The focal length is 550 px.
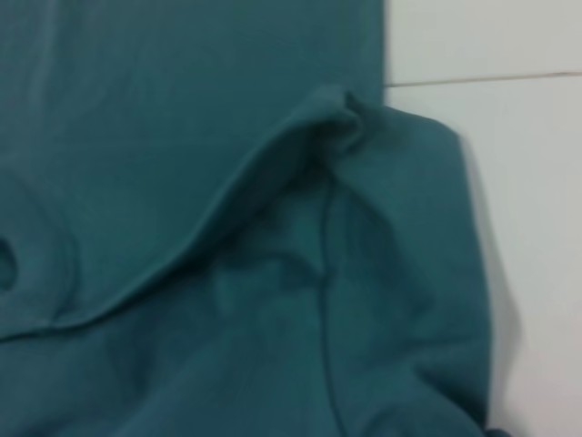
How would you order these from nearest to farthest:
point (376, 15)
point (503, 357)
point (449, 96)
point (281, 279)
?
point (503, 357), point (281, 279), point (449, 96), point (376, 15)

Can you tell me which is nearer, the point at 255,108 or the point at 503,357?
the point at 503,357

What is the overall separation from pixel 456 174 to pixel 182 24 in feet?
0.697

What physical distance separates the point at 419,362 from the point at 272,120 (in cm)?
15.5

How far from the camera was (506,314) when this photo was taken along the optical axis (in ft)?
0.741

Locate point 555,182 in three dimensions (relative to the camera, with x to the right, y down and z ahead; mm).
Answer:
(119, -17, 257)

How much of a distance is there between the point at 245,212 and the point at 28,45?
227 millimetres

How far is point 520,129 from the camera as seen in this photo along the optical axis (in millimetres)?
277

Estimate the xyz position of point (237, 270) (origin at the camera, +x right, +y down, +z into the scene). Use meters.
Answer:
(-0.028, 0.023, 0.254)

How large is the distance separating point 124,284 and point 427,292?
0.140 metres

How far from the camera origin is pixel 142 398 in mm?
231

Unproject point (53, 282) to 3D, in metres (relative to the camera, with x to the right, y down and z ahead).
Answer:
(-0.118, 0.030, 0.269)

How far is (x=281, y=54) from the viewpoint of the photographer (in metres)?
0.335

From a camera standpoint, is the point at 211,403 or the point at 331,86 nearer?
the point at 211,403

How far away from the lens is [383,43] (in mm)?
327

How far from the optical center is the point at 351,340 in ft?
0.757

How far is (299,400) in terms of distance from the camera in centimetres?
22.0

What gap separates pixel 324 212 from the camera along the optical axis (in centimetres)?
26.7

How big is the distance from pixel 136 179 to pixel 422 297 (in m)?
0.163

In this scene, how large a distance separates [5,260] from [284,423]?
16.8cm

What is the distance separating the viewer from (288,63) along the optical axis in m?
0.330

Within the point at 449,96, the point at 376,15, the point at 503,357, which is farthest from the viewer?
the point at 376,15

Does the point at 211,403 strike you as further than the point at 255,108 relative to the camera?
No
